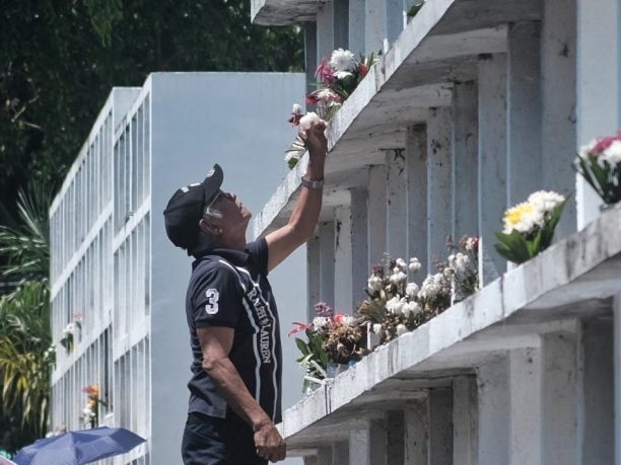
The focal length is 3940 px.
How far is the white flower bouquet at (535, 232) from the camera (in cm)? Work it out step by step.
Opposite edges: (544, 189), (513, 264)
Actual size ~ 30.3 cm
Apparent size = sqrt((544 - 513)**2 + (264 - 189)**2) = 81 px
Depth = focal length * actual size / apparent size = 3940 * 30.3 / 81 = 1473.9 cm
